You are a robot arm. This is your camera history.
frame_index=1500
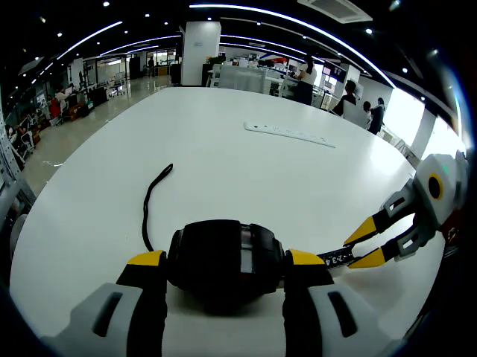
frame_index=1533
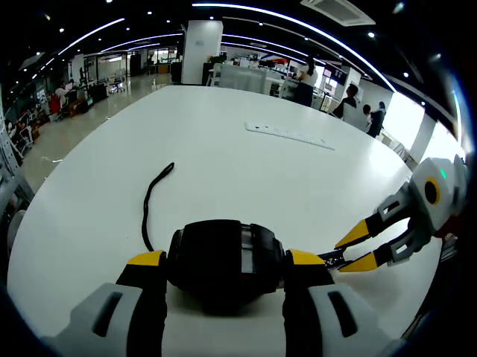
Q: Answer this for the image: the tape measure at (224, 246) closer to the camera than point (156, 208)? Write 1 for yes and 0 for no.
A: 1
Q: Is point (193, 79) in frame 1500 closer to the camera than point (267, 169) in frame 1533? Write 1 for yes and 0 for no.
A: 0
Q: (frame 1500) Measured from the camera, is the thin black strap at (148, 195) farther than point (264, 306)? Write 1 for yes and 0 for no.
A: 1
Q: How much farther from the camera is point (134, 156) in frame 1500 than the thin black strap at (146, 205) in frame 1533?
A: 77 millimetres
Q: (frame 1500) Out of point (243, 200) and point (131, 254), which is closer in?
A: point (131, 254)
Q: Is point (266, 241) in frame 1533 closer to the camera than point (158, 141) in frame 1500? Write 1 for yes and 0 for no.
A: 1
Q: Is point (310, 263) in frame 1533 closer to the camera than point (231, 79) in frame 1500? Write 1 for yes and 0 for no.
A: 1
